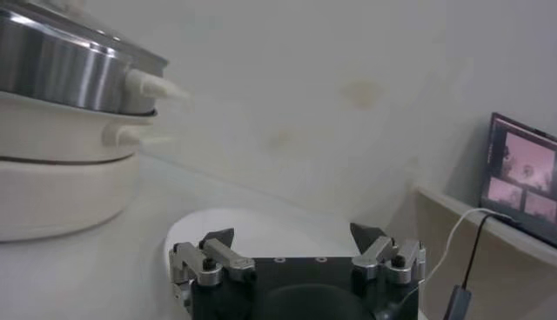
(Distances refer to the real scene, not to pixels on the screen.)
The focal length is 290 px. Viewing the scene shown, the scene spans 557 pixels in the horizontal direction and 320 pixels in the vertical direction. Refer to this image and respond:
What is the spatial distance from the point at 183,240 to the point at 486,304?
64.7cm

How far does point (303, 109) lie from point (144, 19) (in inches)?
16.72

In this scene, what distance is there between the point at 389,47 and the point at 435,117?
22.8 centimetres

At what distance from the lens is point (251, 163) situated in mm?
741

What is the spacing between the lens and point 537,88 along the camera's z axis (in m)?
0.791

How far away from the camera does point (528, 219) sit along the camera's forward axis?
0.711 metres

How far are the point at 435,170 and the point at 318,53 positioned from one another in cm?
45.8

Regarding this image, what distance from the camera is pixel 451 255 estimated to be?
614 mm

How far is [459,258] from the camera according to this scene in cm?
59.9

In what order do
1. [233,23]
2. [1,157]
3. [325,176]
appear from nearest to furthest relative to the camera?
[1,157], [233,23], [325,176]

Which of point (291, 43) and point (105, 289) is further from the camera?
point (291, 43)

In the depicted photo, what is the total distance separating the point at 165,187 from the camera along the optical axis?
1.830ft

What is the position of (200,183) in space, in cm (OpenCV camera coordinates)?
(-18.2, 4.0, 65.1)

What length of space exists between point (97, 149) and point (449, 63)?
0.819 metres

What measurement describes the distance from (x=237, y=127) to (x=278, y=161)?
0.136m

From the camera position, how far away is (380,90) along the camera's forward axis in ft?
2.441

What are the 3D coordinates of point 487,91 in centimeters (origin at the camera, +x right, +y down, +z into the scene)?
(56.6, -20.2, 77.6)

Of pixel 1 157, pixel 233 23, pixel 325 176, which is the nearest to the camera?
pixel 1 157

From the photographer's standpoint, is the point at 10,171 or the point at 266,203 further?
the point at 266,203

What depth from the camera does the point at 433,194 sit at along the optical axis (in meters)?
0.720

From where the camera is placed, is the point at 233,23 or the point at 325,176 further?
the point at 325,176

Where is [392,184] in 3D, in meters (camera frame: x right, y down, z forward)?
(0.308, 0.054, 0.793)

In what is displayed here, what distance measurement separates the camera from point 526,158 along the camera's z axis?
0.755 metres
